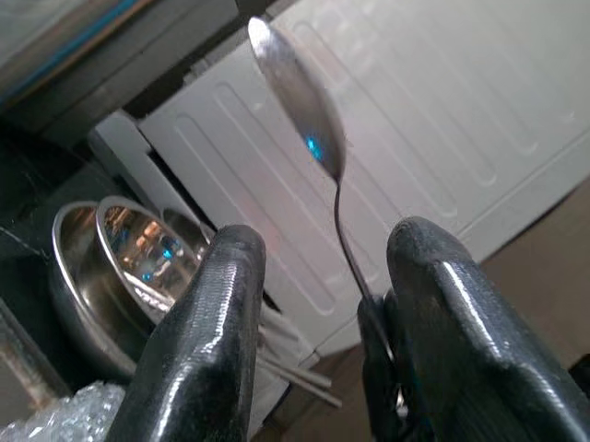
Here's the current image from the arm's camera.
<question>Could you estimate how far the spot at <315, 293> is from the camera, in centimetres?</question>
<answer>Approx. 57.9 cm.</answer>
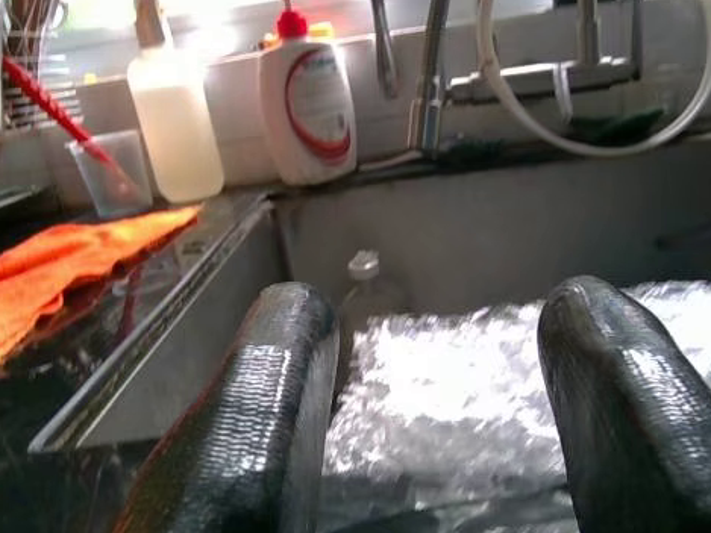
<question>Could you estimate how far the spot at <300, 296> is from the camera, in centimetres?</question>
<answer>Approx. 9.6 cm.</answer>
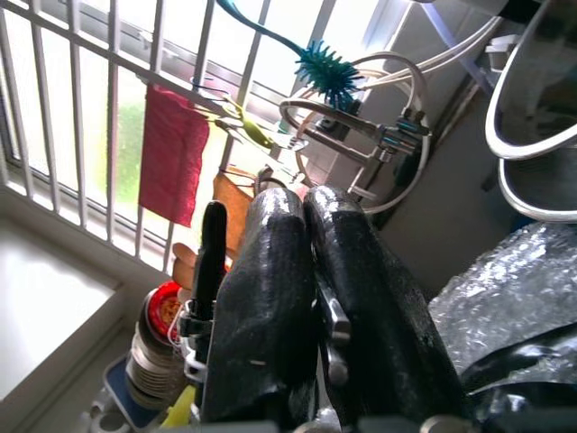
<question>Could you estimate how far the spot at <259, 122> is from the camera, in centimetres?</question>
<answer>Approx. 74.5 cm.</answer>
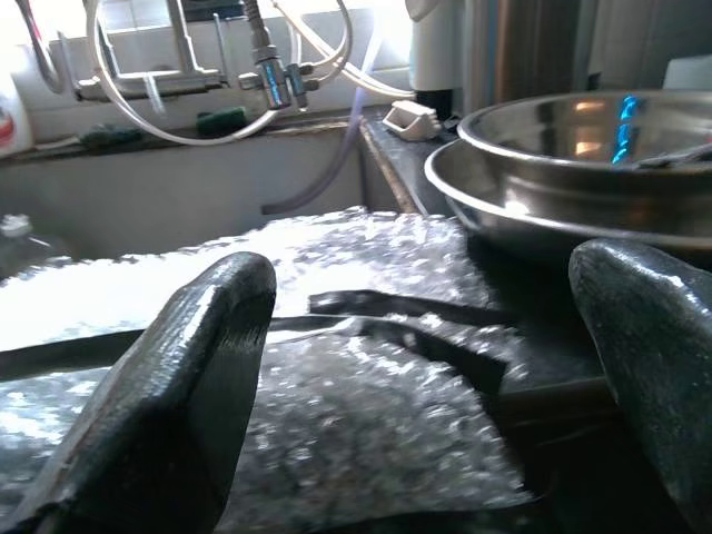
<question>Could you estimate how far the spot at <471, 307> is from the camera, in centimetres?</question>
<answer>Approx. 15.2 cm.</answer>
